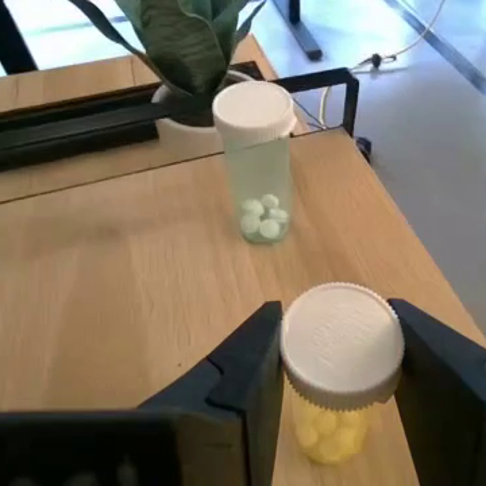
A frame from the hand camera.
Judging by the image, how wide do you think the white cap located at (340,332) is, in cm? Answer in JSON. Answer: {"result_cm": 2.4}
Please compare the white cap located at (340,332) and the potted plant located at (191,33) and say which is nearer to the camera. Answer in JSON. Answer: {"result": "white cap"}
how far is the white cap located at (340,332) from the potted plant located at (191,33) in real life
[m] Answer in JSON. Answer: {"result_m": 0.278}
